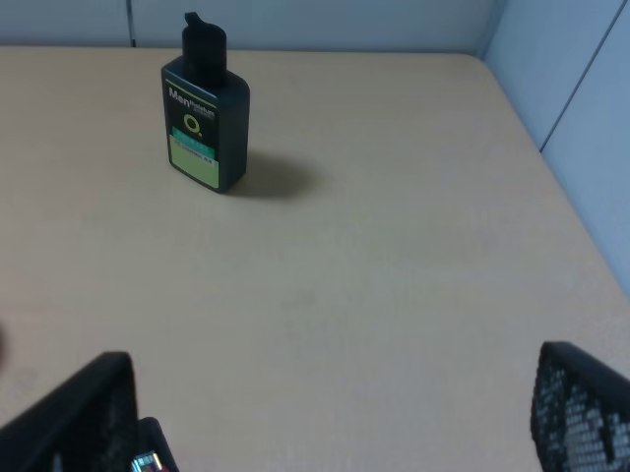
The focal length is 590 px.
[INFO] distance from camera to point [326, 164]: 56 cm
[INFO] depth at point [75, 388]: 10 cm
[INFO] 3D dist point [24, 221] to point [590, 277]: 46 cm
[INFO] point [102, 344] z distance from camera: 41 cm
